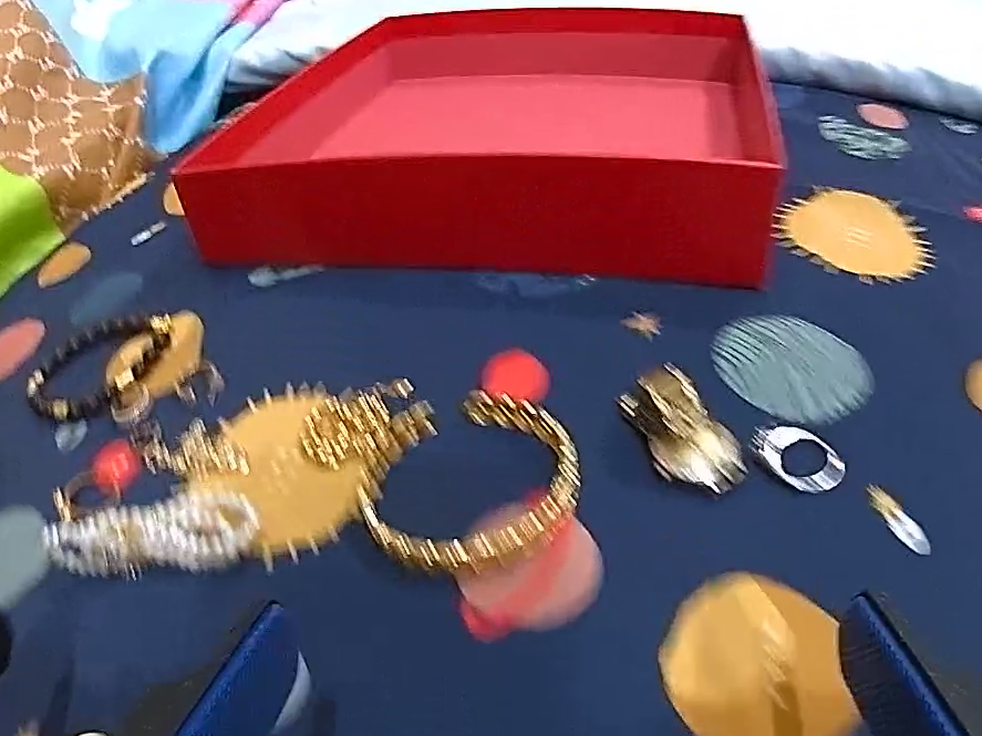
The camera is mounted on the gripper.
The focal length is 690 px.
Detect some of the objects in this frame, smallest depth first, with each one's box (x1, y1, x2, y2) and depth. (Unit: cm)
- white pearl bracelet: [43, 490, 259, 577], 16.8 cm
- gold bangle bracelet: [359, 390, 581, 574], 17.2 cm
- gold hair claw clip: [617, 364, 746, 495], 18.4 cm
- silver ring: [752, 425, 846, 494], 19.0 cm
- black beaded bracelet: [25, 314, 174, 423], 24.0 cm
- red box: [173, 9, 785, 288], 33.3 cm

